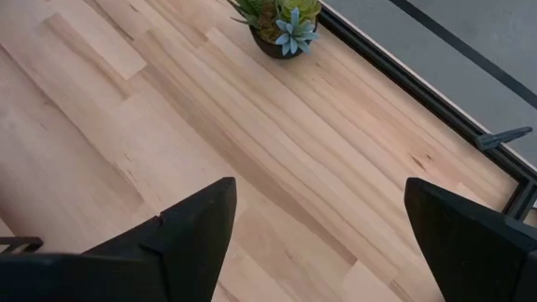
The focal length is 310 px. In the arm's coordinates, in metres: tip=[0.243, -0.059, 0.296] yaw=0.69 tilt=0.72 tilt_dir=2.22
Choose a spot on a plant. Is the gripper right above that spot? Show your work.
Plant: at (299, 35)
Going straight down, the gripper lands at: (294, 236)
Gap right in the picture: about 0.001 m
Gap up in the picture: about 0.254 m
Picture right, in the arm's axes = (cos(yaw), sin(yaw)) = (cos(0.69), sin(0.69)) = (0.771, 0.637)
Picture up, in the arm's axes = (-sin(yaw), cos(yaw)) = (-0.637, 0.771)
Move = gap right * picture right + gap up * picture up = 0.001 * (0.771, 0.637) + 0.254 * (-0.637, 0.771) = (-0.161, 0.196) m
Target = tip + move = (0.243, -0.059) + (-0.161, 0.196) = (0.082, 0.137) m
Length of the move = sqrt((-0.161)^2 + 0.196^2) = 0.254 m
Lined up (within 0.02 m)? 0.254 >= 0.02, so no
